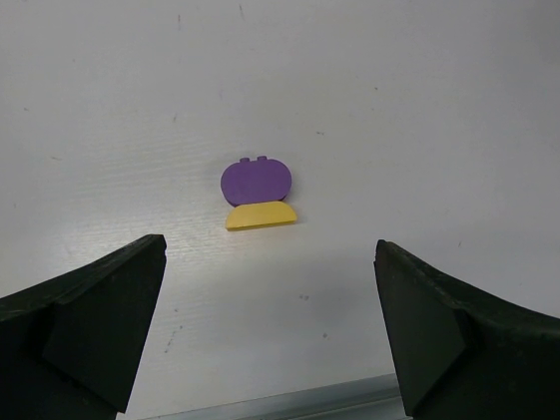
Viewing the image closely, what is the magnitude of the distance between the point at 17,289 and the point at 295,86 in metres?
0.32

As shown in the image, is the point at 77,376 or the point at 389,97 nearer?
the point at 77,376

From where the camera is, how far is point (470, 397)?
7.4 centimetres

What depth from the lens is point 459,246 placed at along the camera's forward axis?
15.26 inches

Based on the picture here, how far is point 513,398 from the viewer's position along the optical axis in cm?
6.2

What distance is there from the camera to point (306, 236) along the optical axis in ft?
1.24

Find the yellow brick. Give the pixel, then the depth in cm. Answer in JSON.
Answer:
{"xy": [261, 215], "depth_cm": 34.6}

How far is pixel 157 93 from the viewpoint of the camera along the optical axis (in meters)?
0.38

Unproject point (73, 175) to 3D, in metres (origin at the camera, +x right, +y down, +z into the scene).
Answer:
(-0.194, -0.033, 0.367)

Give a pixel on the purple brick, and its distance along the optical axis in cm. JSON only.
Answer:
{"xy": [256, 181], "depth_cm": 34.9}

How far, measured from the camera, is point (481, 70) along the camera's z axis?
41.5cm

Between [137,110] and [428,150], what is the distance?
11.56 inches

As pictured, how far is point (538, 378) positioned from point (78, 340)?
0.294 ft

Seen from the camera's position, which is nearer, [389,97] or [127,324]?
[127,324]

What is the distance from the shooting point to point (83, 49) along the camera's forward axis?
1.257 feet

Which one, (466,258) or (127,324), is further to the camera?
(466,258)

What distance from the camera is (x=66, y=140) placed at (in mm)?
370

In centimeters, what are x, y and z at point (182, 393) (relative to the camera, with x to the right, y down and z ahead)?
(-8.7, 16.3, 35.0)

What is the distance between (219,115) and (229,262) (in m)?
0.14
